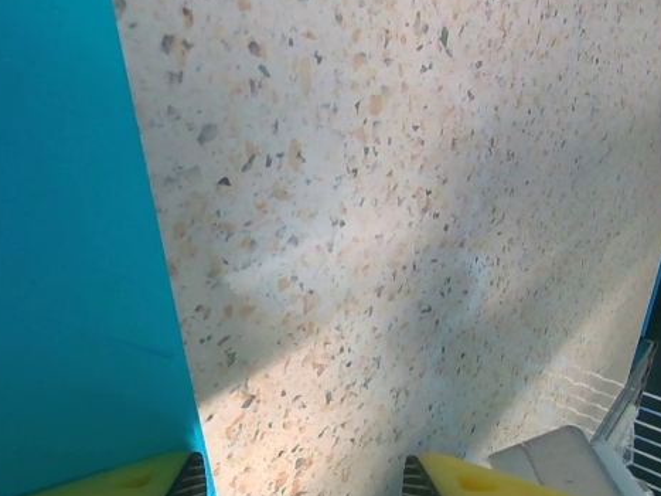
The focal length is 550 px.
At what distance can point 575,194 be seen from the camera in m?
0.233

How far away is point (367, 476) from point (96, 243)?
11.0 cm

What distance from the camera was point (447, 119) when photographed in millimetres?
135

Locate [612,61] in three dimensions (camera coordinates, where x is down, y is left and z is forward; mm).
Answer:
(-72, -110, 224)

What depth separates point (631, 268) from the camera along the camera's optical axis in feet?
1.233

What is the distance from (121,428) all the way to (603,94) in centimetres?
22.3

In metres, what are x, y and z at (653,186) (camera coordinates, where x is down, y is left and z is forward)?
(-0.038, -0.201, 0.357)

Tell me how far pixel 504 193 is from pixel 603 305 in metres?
0.201

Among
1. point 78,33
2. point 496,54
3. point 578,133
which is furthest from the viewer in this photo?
point 578,133

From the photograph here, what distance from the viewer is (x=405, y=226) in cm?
13.2

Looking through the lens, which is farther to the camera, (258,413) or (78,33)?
(258,413)

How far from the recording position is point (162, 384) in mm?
82

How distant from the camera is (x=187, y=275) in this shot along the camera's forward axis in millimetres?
84

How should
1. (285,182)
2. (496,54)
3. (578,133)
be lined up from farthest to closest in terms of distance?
(578,133), (496,54), (285,182)

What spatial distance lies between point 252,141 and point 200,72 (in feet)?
0.047

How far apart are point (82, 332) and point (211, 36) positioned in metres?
0.044

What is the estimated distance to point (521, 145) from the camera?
0.572 ft

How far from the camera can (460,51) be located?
0.132 meters

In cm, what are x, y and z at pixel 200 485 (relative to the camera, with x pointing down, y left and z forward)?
(3.9, 2.1, 8.7)

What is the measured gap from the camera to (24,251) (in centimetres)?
6.2

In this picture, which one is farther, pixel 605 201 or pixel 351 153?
pixel 605 201
